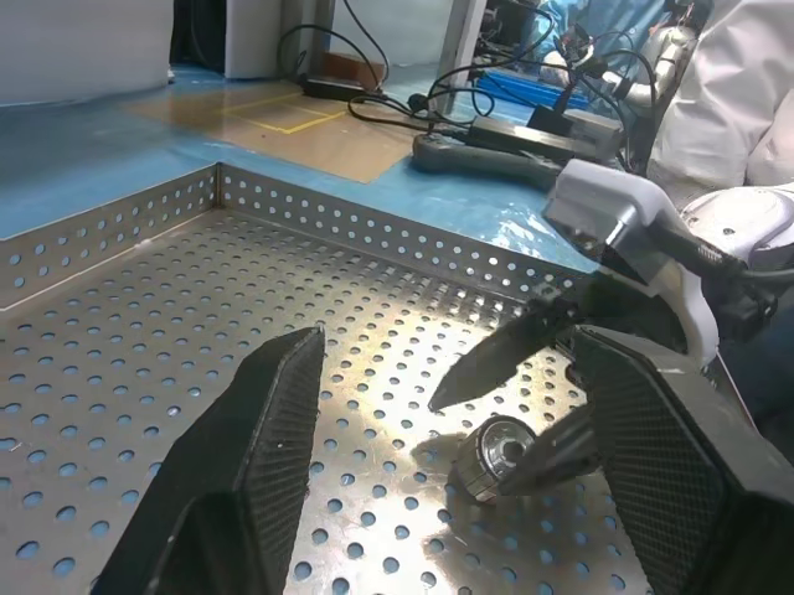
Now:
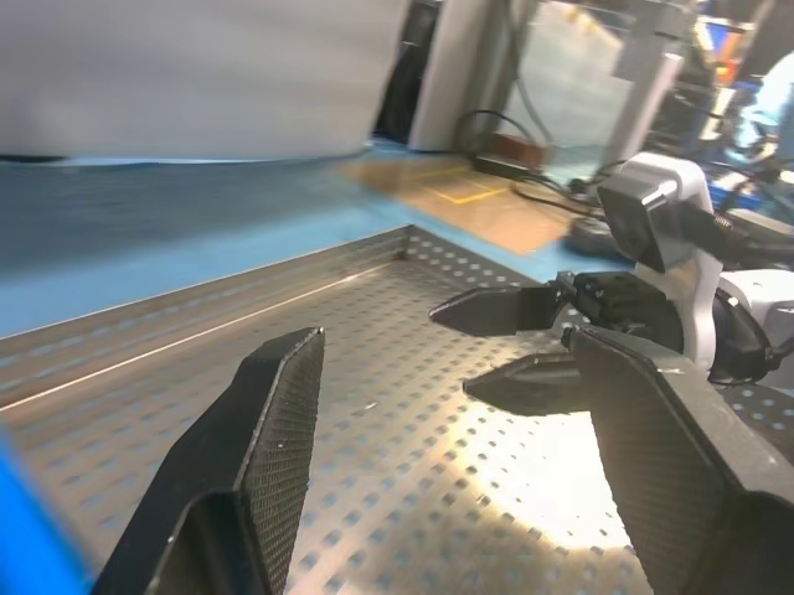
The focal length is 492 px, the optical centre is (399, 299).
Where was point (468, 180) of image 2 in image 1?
[298, 107]
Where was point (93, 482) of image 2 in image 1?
out of view
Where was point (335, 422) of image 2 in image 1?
[124, 446]
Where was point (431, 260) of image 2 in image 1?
[253, 204]
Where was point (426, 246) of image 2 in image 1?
[243, 187]
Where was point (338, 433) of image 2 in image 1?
[128, 462]
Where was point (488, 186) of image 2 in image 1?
[322, 112]
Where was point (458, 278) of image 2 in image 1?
[289, 220]
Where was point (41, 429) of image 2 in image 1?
out of view
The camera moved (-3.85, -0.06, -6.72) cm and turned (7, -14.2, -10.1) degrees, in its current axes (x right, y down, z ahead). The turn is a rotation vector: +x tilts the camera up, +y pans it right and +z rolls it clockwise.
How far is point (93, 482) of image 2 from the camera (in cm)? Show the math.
In image 1: out of view, so can't triangulate
Depth ≈ 22.0 cm
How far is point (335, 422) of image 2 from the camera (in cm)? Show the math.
In image 1: (124, 446)
Lens distortion: small
With the camera's turn undone = (124, 446) rotated by (-7, 14.2, 10.1) degrees = (236, 457)
Parallax in x = 236 − 335 = -99 px
Pixels from centre = 236 − 399 = -163 px
Depth = (focal length × move right − pixels from centre × move ahead) ÷ parallax = (492 × (-3.85) − (-163) × (-6.72)) ÷ (-99) = (-1894.2 − 1095.36) ÷ (-99) = -2989.56 ÷ (-99) = 30.2 cm
